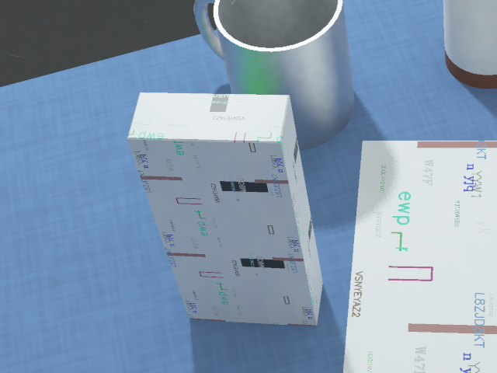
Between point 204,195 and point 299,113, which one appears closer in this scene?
point 204,195

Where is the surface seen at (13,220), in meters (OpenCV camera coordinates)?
(-0.170, 0.024, 0.898)

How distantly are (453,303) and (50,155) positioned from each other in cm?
32.4

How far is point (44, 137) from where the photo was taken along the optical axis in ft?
3.096

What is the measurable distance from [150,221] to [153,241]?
1.8 cm

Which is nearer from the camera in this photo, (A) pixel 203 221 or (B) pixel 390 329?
(A) pixel 203 221

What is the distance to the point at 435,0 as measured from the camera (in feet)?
3.190

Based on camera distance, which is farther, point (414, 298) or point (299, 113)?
point (299, 113)

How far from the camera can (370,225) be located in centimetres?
84.9

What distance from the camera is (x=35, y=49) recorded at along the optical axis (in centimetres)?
210.7

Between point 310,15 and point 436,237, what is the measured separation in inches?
7.52

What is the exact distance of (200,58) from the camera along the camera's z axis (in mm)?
971

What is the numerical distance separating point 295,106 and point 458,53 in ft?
0.425

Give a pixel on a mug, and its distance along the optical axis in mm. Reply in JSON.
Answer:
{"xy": [288, 67], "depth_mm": 831}

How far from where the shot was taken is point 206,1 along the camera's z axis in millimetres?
889

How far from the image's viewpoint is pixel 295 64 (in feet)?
2.722

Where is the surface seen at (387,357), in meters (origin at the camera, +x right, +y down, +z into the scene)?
(0.088, 0.108, 0.785)

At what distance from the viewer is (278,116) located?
671 millimetres
